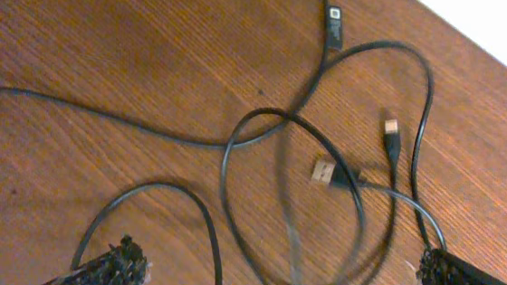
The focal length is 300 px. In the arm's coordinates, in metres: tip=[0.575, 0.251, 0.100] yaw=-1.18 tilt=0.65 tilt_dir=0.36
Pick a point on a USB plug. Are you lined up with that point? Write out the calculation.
USB plug: pixel (323, 171)
Where the gripper would land if lowered straight down: (284, 237)
Error right in the picture ≈ 0.026 m
Error up in the picture ≈ 0.044 m
Picture right, in the arm's axes = (cos(yaw), sin(yaw)) = (cos(-1.18), sin(-1.18)) = (0.381, -0.925)
Picture up, in the arm's axes = (-sin(yaw), cos(yaw)) = (0.925, 0.381)
Move = error right · picture right + error up · picture up = 0.026 · (0.381, -0.925) + 0.044 · (0.925, 0.381) = (0.051, -0.007) m
New position = tip + move = (0.575, 0.251) + (0.051, -0.007) = (0.626, 0.244) m
Distance to move = √(0.051² + (-0.007)²) = 0.051 m
Lined up (within 0.02 m)? 0.051 ≥ 0.02, so no
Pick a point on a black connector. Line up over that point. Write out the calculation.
Black connector: pixel (334, 28)
Where the gripper would land if lowered straight down: (284, 237)
Error right in the picture ≈ 0.035 m
Error up in the picture ≈ 0.153 m
Picture right, in the arm's axes = (cos(yaw), sin(yaw)) = (cos(-1.18), sin(-1.18)) = (0.381, -0.925)
Picture up, in the arm's axes = (-sin(yaw), cos(yaw)) = (0.925, 0.381)
Move = error right · picture right + error up · picture up = 0.035 · (0.381, -0.925) + 0.153 · (0.925, 0.381) = (0.155, 0.026) m
New position = tip + move = (0.575, 0.251) + (0.155, 0.026) = (0.730, 0.277) m
Distance to move = √(0.155² + 0.026²) = 0.157 m
Already lined up (within 0.02 m)? 0.157 ≥ 0.02, so no
